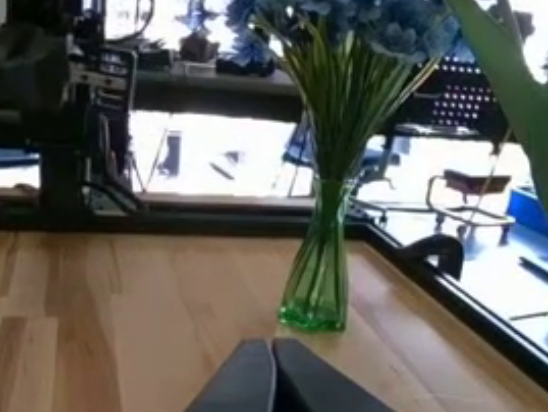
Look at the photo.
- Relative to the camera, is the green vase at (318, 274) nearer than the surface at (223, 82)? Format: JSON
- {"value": true}
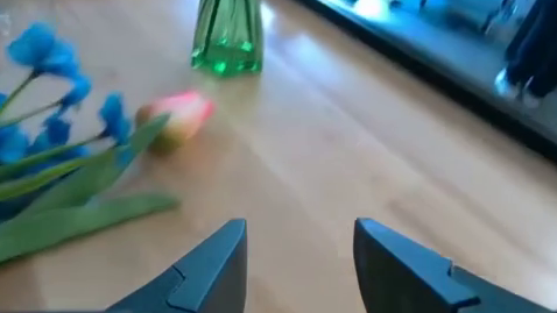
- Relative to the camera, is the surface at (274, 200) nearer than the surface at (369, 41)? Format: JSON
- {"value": true}
